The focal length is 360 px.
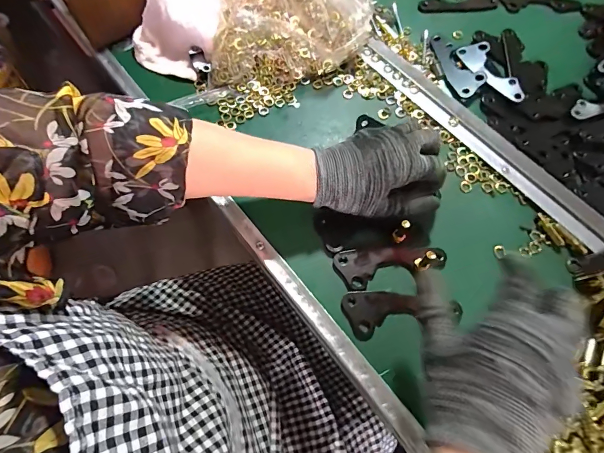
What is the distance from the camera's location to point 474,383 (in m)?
0.22

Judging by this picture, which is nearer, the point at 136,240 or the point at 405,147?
the point at 405,147

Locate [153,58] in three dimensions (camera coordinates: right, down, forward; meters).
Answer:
(-0.195, -0.220, 0.475)

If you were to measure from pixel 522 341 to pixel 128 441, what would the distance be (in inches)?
9.33

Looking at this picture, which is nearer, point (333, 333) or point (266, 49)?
point (333, 333)

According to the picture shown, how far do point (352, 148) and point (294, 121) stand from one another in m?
0.13

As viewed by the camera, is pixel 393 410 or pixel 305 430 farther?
pixel 305 430

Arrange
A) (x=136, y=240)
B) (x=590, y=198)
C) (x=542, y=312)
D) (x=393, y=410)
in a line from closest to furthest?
(x=542, y=312), (x=393, y=410), (x=590, y=198), (x=136, y=240)

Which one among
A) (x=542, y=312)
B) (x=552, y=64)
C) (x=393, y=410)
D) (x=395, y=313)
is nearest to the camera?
(x=542, y=312)

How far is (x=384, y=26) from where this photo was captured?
0.49 metres

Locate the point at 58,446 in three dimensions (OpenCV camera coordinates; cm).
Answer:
(-11.9, 10.7, 17.6)

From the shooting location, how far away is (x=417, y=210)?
0.35 meters

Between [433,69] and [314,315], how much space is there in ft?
1.15

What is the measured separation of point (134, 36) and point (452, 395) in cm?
53.3

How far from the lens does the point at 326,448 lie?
42.8cm

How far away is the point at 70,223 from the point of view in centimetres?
25.6

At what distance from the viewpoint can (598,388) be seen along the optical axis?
0.32m

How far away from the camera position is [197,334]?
402mm

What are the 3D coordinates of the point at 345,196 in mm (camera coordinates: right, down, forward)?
(41, -29, 341)

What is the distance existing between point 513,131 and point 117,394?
0.46 m

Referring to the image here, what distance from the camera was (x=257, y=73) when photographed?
45.4cm

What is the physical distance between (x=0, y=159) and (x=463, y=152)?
1.377 feet

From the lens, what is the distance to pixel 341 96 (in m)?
0.46
